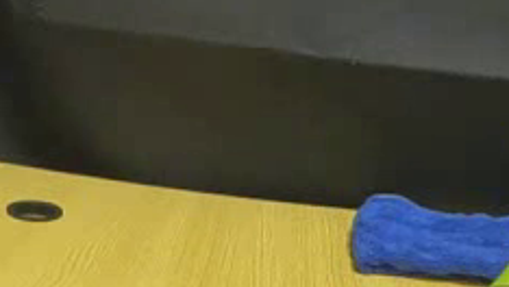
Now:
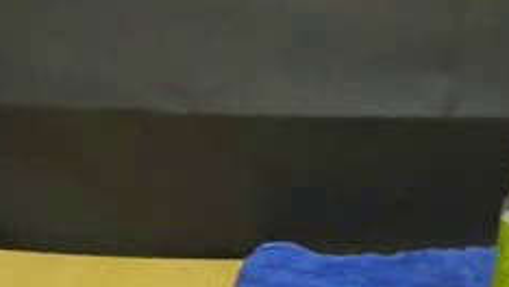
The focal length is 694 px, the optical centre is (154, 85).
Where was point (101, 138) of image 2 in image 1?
[226, 76]
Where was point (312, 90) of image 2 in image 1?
[441, 47]
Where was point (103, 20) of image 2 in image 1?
out of view
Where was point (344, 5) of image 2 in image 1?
out of view
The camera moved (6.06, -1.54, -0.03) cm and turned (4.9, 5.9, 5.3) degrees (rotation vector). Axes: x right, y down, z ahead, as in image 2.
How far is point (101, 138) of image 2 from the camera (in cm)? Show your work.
In image 1: (226, 76)
Lens distortion: too large to triangulate
Estimated depth ≈ 75.7 cm
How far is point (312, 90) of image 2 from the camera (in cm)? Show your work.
In image 1: (441, 47)
Lens distortion: too large to triangulate
Estimated depth ≈ 70.8 cm
